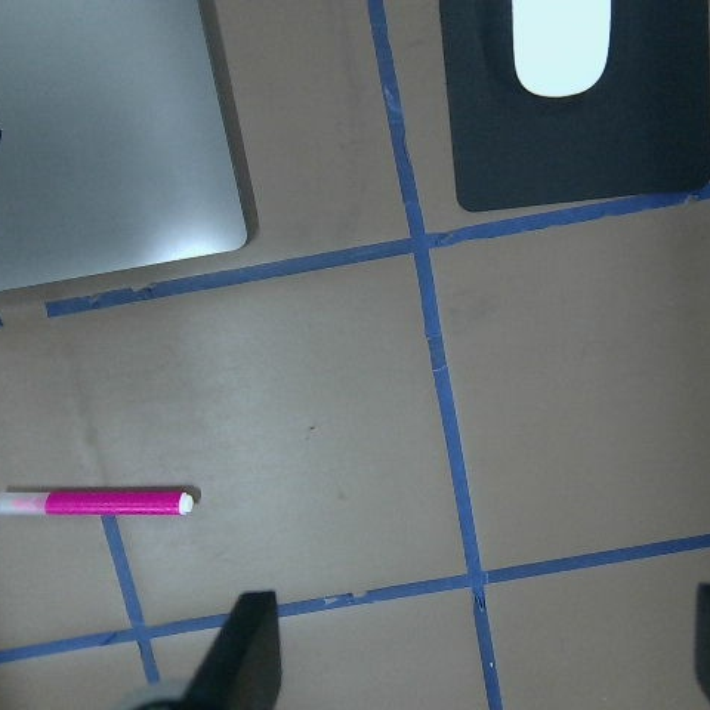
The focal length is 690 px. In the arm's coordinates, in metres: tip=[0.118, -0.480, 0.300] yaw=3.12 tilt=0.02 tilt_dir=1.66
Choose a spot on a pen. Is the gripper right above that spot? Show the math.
Pen: pixel (93, 503)
Spot straight below the gripper: (450, 381)
Error right in the image ≈ -0.244 m
Error up in the image ≈ -0.078 m
Image right, in the arm's axes = (cos(yaw), sin(yaw)) = (cos(3.12), sin(3.12)) = (-1.000, 0.022)
Image up, in the arm's axes = (-sin(yaw), cos(yaw)) = (-0.022, -1.000)
Move = error right · image right + error up · image up = -0.244 · (-1.000, 0.022) + (-0.078) · (-0.022, -1.000) = (0.246, 0.073) m
Target = tip + move = (0.118, -0.480) + (0.246, 0.073) = (0.364, -0.407) m
Length of the move = √(0.246² + 0.073²) = 0.257 m
Lined up (within 0.02 m)? 0.257 ≥ 0.02, so no
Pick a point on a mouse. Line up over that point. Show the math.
Mouse: pixel (559, 40)
Spot straight below the gripper: (450, 381)
Error right in the image ≈ 0.068 m
Error up in the image ≈ 0.211 m
Image right, in the arm's axes = (cos(yaw), sin(yaw)) = (cos(3.12), sin(3.12)) = (-1.000, 0.022)
Image up, in the arm's axes = (-sin(yaw), cos(yaw)) = (-0.022, -1.000)
Move = error right · image right + error up · image up = 0.068 · (-1.000, 0.022) + 0.211 · (-0.022, -1.000) = (-0.073, -0.210) m
Target = tip + move = (0.118, -0.480) + (-0.073, -0.210) = (0.045, -0.690) m
Length of the move = √((-0.073)² + (-0.210)²) = 0.222 m
Lined up before moving (within 0.02 m)? 0.222 ≥ 0.02, so no
